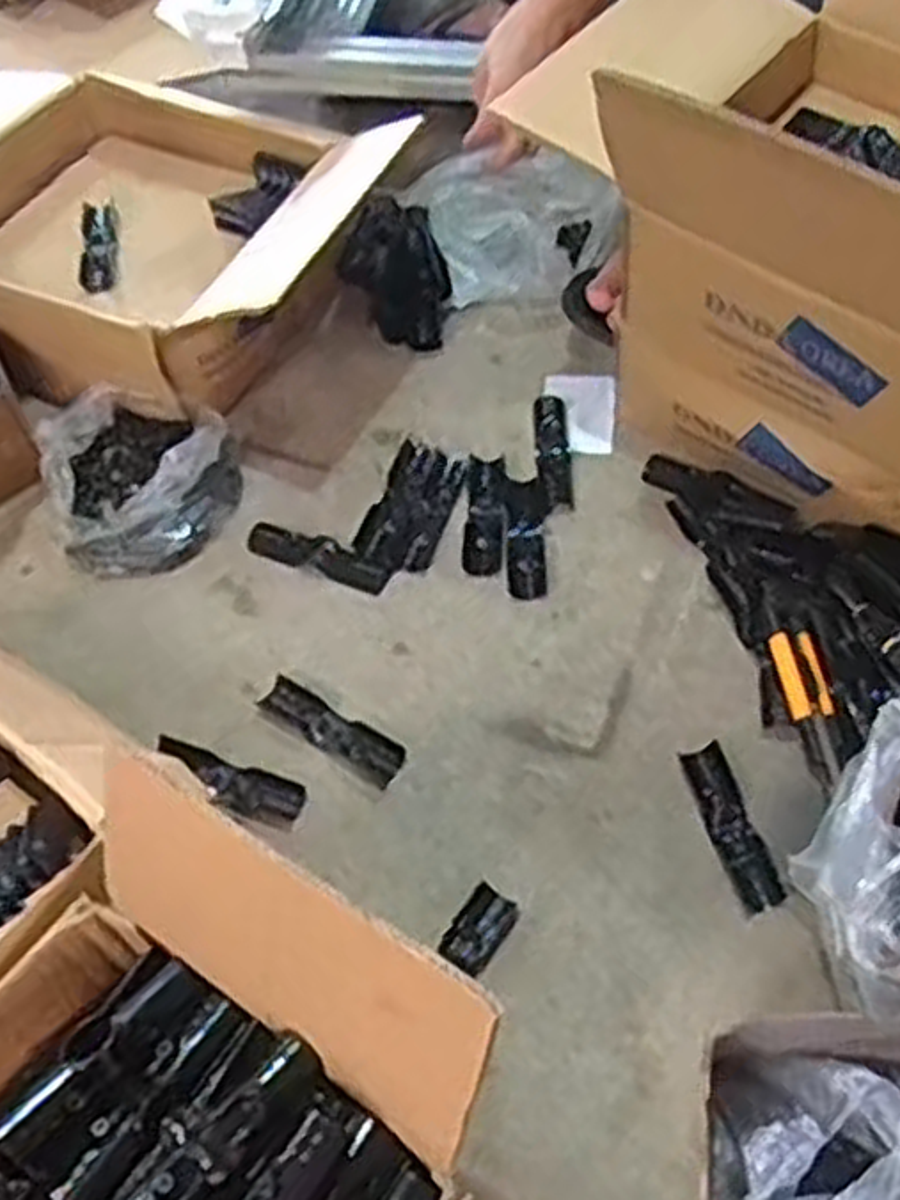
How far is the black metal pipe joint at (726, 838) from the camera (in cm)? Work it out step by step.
Edge pixels: (695, 750), (771, 909)
Actual span ≈ 12.6 cm
Apparent span = √((771 - 695)² + (909 - 750)²) = 176 px
Focal length ≈ 1230 px
Distance from the camera = focal length × actual span / apparent span = 1230 × 12.6 / 176 = 88.1 cm
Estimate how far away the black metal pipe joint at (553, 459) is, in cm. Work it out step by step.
Edge pixels: (549, 394), (557, 509)
Actual span ≈ 10.3 cm
Apparent span = √((557 - 549)² + (509 - 394)²) = 115 px
Distance from the camera = focal length × actual span / apparent span = 1230 × 10.3 / 115 = 110.2 cm
